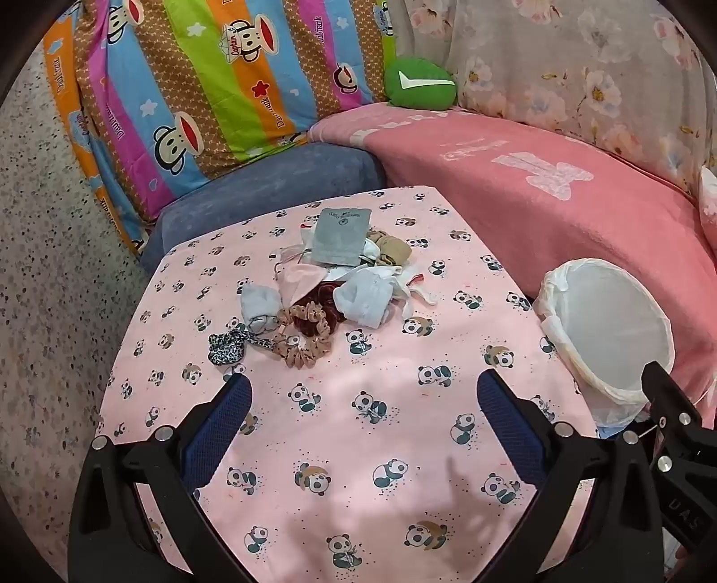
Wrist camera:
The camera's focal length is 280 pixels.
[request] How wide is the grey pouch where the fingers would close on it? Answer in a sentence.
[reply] From the image, the width of the grey pouch is estimated at 2.9 inches.
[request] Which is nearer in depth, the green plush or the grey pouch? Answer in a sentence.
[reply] For the green plush versus the grey pouch, closer to the camera is the grey pouch.
